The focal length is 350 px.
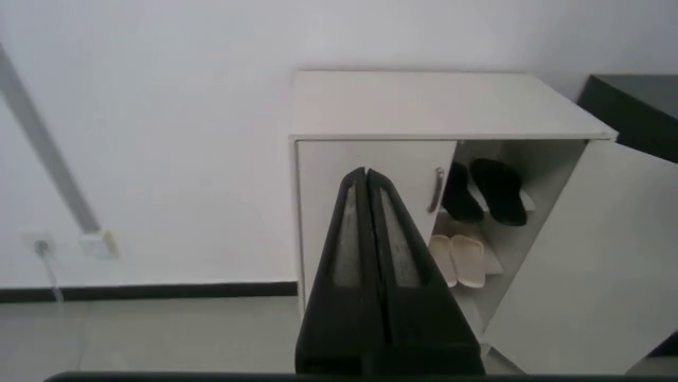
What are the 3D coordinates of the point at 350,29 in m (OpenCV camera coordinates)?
(0.021, -0.295, 0.612)

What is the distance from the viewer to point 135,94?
65.6 cm

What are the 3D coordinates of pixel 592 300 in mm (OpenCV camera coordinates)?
(443, 182, 598)

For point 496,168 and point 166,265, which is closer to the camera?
point 496,168

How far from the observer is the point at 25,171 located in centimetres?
74.3

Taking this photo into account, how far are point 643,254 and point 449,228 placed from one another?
0.381 metres

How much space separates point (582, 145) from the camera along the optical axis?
0.526m

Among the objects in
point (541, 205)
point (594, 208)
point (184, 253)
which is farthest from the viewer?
point (184, 253)

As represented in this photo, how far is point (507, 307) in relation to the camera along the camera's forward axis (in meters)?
0.744

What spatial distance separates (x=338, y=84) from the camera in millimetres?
583

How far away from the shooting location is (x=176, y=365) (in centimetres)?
88.1

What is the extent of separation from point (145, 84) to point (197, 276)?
1.835ft

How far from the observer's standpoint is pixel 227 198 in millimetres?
824

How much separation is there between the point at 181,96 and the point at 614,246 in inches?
31.20

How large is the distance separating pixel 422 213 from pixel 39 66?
2.355 ft

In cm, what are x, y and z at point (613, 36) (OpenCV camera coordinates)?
(52.5, -30.3, 65.4)

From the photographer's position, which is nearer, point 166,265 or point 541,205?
point 541,205

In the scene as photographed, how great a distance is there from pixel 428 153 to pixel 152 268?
84.4 centimetres

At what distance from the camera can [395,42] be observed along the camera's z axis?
63.2 cm

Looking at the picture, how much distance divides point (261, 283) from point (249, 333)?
139 millimetres

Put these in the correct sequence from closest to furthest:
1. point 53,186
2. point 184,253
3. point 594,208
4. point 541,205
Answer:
point 594,208 → point 541,205 → point 53,186 → point 184,253

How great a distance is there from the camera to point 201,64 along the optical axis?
0.630m

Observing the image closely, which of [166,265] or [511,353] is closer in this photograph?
[511,353]
